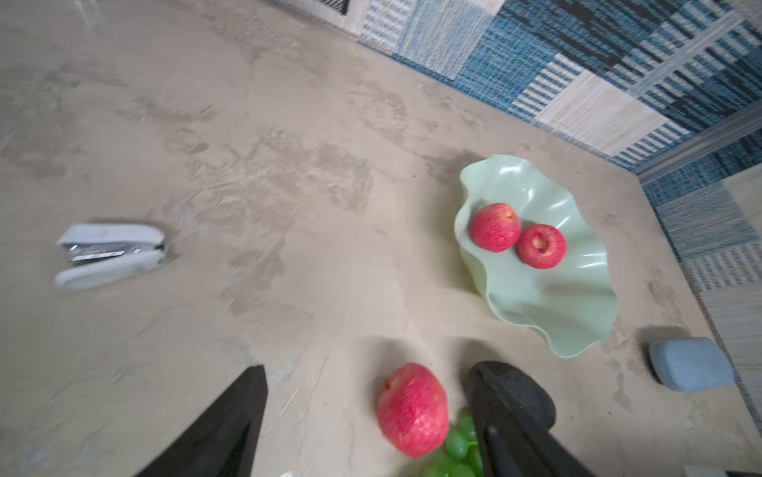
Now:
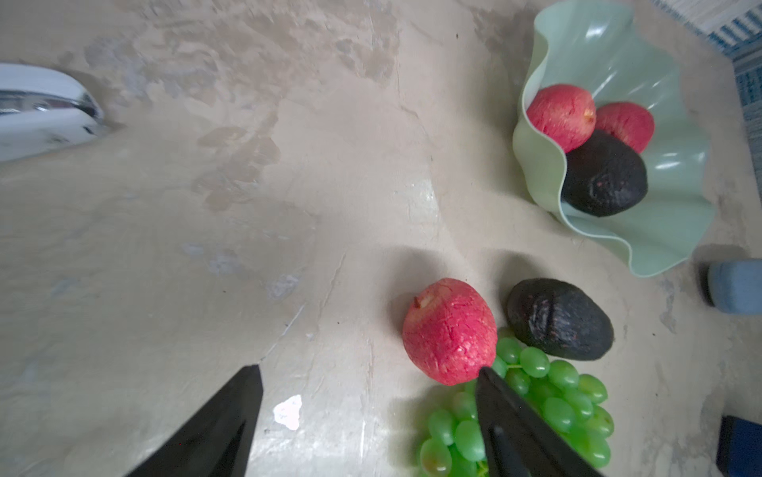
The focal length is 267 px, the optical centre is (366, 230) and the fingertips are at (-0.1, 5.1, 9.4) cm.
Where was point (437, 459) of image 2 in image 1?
out of view
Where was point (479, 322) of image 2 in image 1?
[431, 397]
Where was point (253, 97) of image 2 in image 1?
[269, 230]
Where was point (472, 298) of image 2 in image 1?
[425, 378]
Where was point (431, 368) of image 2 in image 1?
[397, 440]
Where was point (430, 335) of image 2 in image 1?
[395, 410]
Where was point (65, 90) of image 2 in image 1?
[150, 238]
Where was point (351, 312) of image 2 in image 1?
[335, 394]
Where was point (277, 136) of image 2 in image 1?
[284, 255]
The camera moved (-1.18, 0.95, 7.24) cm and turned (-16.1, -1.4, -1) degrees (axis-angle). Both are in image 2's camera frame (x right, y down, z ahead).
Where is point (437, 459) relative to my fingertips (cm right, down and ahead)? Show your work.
Same point in image 1: out of view, so can't triangulate
Depth ~ 15.7 cm
Right of the camera ~ 4.2 cm
Down from the camera ~ 12.6 cm
Offset = (right, down, depth) - fingertips = (4.2, 12.6, 15.7) - (-0.1, 5.1, 9.4) = (4.3, 7.5, 6.3) cm
Between the fingers? no
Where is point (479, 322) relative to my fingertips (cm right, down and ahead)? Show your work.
Same point in image 1: (431, 397)
Lens distortion: small
With the camera's turn undone = (431, 397) rotated by (16.1, 1.4, 1) degrees = (428, 308)
Shift in x = 428 - 479 = -51 px
Pixels from centre = 428 - 366 = 62 px
Depth = (focal length * move right - pixels from centre * move ahead) / shift = (267 * (-1.18) - 62 * 7.24) / (-51) = (-315.06 - 448.88) / (-51) = -763.94 / (-51) = 15.0 cm
Right of the camera ~ 6.4 cm
Down from the camera ~ 4.8 cm
Offset = (right, down, depth) - fingertips = (6.4, 4.8, 15.0) - (-0.1, 5.1, 9.4) = (6.5, -0.3, 5.6) cm
Between the fingers? no
